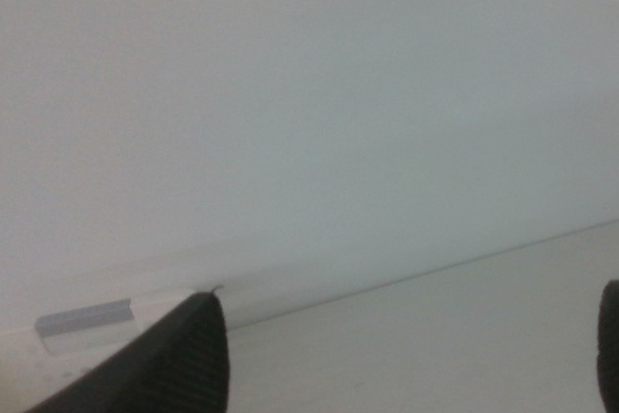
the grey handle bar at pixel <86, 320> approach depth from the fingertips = 309 mm
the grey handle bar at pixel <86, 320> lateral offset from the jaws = 244 mm to the left
